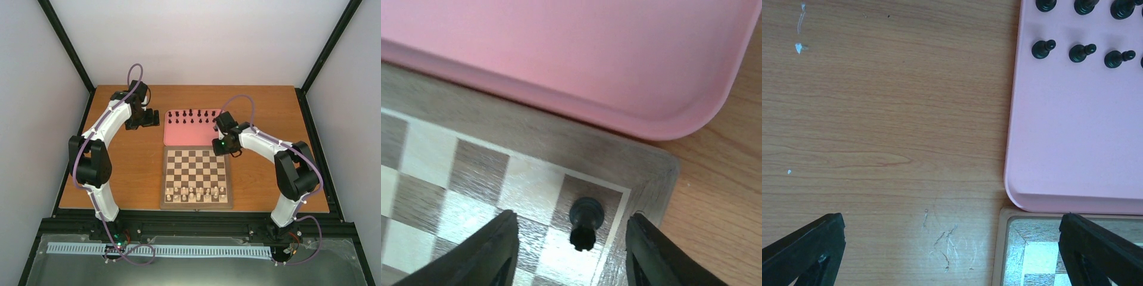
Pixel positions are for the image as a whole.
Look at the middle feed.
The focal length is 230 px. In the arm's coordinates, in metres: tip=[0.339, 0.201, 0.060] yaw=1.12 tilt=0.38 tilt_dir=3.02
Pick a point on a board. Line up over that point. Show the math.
Board: at (530, 134)
Spot straight below the gripper: (574, 225)
Offset right in the image ≈ -0.026 m
Offset up in the image ≈ 0.035 m
Image right, in the arm's axes = (cos(yaw), sin(yaw)) = (cos(1.12), sin(1.12)) = (0.436, 0.900)
Image up, in the arm's axes = (-sin(yaw), cos(yaw)) = (-0.900, 0.436)
Move = offset right * image right + offset up * image up = -0.026 * (0.436, 0.900) + 0.035 * (-0.900, 0.436) = (-0.043, -0.008) m
New position = tip + move = (0.339, 0.201) + (-0.043, -0.008) = (0.296, 0.193) m
Distance to move = sqrt((-0.043)^2 + (-0.008)^2) = 0.044 m
Lined up to begin with (within 0.02 m)? 0.044 >= 0.02, so no
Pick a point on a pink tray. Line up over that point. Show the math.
Pink tray: at (589, 59)
Spot straight below the gripper: (574, 225)
Offset right in the image ≈ 0.003 m
Offset up in the image ≈ 0.077 m
Image right, in the arm's axes = (cos(yaw), sin(yaw)) = (cos(1.12), sin(1.12)) = (0.436, 0.900)
Image up, in the arm's axes = (-sin(yaw), cos(yaw)) = (-0.900, 0.436)
Move = offset right * image right + offset up * image up = 0.003 * (0.436, 0.900) + 0.077 * (-0.900, 0.436) = (-0.068, 0.036) m
New position = tip + move = (0.339, 0.201) + (-0.068, 0.036) = (0.271, 0.237) m
Distance to move = sqrt((-0.068)^2 + 0.036^2) = 0.077 m
Lined up to begin with (within 0.02 m)? 0.077 >= 0.02, so no
